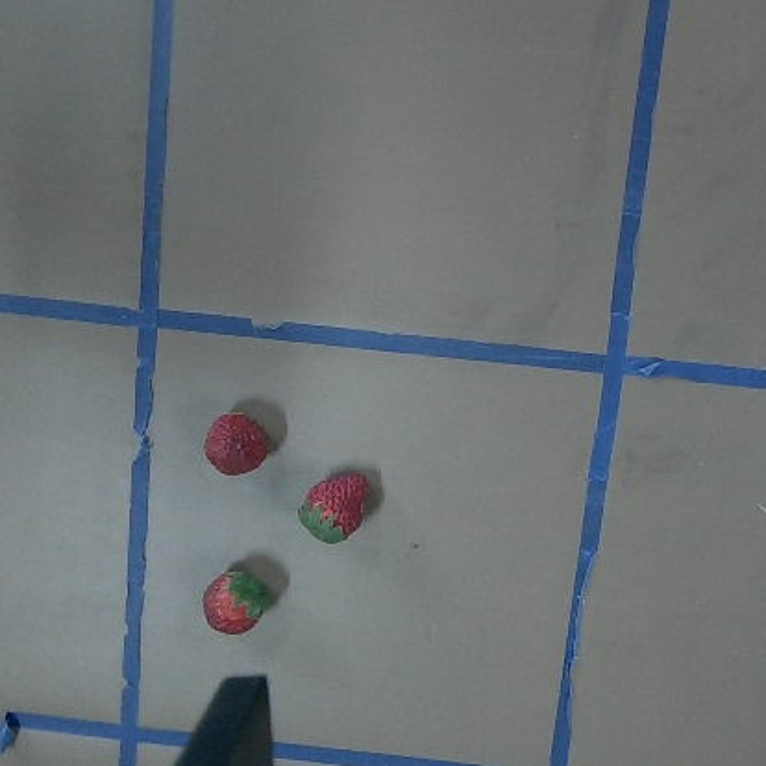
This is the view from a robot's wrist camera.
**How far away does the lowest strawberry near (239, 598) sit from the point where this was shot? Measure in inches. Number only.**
17.4

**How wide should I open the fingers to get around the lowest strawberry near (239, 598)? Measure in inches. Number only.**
1.2

